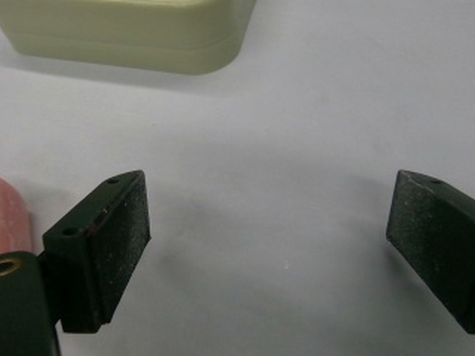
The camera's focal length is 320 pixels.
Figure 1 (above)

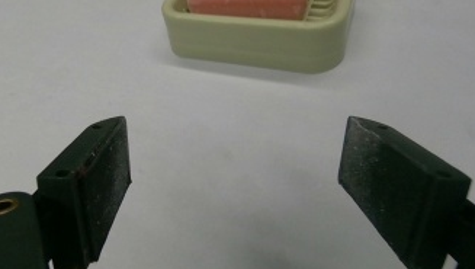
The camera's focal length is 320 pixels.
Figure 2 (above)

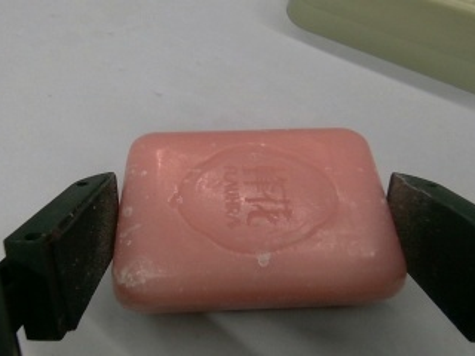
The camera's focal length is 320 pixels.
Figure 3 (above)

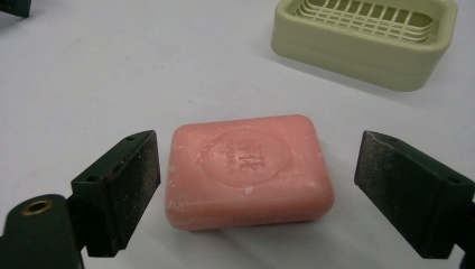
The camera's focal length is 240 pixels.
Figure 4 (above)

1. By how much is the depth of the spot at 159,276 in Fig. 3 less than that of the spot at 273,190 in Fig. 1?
4.4 cm
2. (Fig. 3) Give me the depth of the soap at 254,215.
~7.9 cm
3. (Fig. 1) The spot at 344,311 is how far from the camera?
~9.5 cm
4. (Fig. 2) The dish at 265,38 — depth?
~19.1 cm
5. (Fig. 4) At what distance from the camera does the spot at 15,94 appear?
~20.1 cm
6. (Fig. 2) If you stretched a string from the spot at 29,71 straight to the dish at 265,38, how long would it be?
~19.3 cm
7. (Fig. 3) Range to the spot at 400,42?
~15.4 cm
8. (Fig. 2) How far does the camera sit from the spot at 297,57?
~19.4 cm
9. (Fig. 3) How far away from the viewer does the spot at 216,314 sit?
~10.1 cm
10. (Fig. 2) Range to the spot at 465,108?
~17.3 cm
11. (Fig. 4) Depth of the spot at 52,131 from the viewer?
~17.4 cm
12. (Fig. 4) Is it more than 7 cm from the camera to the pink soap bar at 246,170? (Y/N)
Y
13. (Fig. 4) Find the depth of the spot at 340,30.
~16.8 cm
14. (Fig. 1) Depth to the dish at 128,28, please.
~13.5 cm
